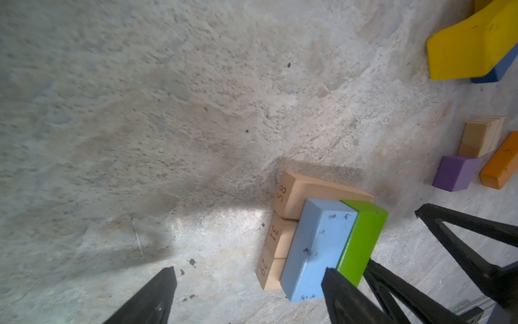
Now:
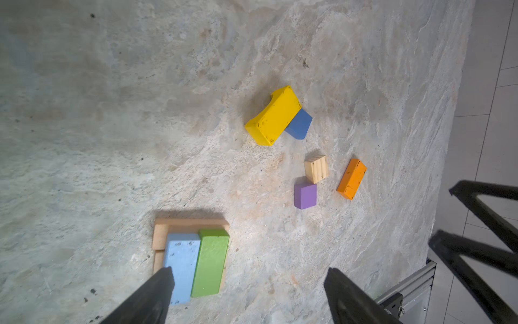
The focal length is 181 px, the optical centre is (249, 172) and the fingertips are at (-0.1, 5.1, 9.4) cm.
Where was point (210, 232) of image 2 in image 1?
[362, 204]
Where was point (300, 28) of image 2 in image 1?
out of view
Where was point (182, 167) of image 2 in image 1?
[334, 94]
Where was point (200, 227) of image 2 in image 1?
[345, 195]
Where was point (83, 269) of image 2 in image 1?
[185, 230]
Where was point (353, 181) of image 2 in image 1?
[512, 164]
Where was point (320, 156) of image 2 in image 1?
[494, 117]
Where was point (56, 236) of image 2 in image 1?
[158, 173]
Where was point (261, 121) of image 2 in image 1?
[495, 22]
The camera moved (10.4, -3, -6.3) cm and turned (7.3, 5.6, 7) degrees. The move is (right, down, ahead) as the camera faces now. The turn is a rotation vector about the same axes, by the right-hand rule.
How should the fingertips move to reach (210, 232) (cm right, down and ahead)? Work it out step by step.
Same point in image 1: (362, 204)
Lens distortion: small
With the camera's turn undone = (362, 204) rotated by (-7.3, -5.6, -7) degrees = (346, 213)
Parallax in x = 346 - 210 = 136 px
Pixels from centre = 346 - 249 = 97 px
Depth = (focal length × move right - pixels from centre × move ahead) / parallax = (181 × 10.4 - 97 × (-6.3)) / 136 = (1882.4 - (-611.1)) / 136 = 2493.5 / 136 = 18.3 cm
Right of the camera ≈ -4.0 cm
Down from the camera ≈ 5.6 cm
From the fingertips = (right, down, depth) - fingertips = (-4.0, 5.6, 18.3) - (-0.1, 5.1, 9.4) = (-3.9, 0.5, 8.9) cm
Between the fingers? no
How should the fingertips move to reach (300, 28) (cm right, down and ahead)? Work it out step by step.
Same point in image 1: out of view, so can't triangulate
Depth ≈ 22.2 cm
Right of the camera ≈ 6.3 cm
Down from the camera ≈ -16.6 cm
From the fingertips = (right, down, depth) - fingertips = (6.3, -16.6, 22.2) - (-0.1, 5.1, 9.4) = (6.4, -21.7, 12.8) cm
Between the fingers? no
